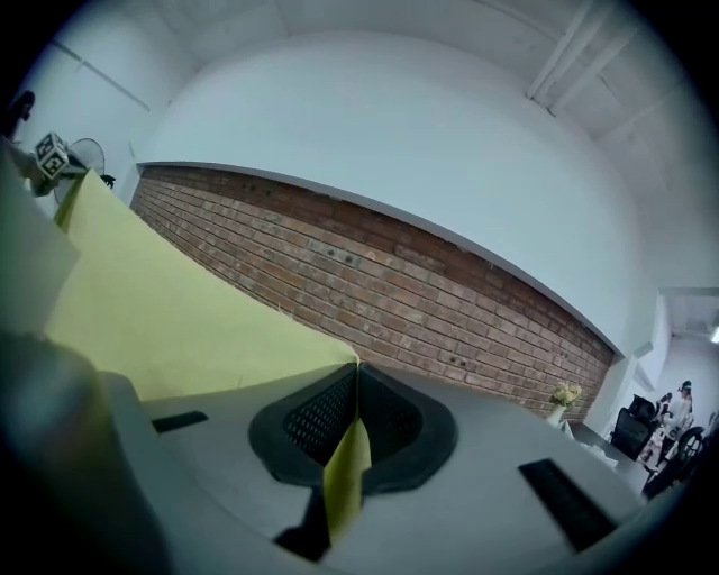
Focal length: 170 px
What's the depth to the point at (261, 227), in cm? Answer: 75.6
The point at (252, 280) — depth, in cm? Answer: 75.8
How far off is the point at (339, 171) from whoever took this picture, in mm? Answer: 569
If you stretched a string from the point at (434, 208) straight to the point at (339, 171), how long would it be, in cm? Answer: 37.4
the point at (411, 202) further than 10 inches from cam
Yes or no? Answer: Yes.
